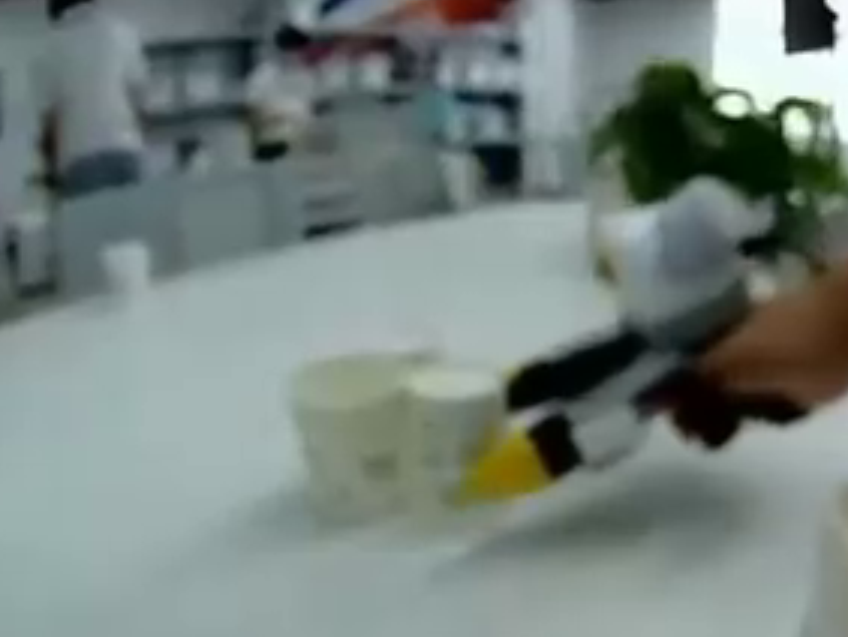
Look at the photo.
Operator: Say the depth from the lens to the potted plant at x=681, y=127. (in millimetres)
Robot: 756
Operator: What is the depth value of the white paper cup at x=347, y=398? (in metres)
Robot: 0.353
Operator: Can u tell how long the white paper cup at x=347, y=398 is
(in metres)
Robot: 0.097
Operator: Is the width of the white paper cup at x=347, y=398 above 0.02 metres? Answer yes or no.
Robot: Yes
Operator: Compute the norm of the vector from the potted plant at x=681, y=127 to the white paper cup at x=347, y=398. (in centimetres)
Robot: 63.9
